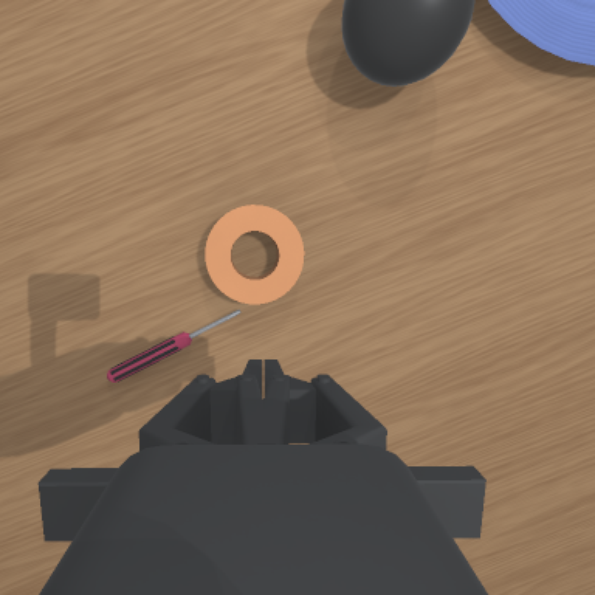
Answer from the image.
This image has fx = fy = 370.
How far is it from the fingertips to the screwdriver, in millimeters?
around 128 mm

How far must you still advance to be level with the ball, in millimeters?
around 61 mm

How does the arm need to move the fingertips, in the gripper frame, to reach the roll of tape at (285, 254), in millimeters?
right: 15 mm, then up: 48 mm, then forward: 99 mm

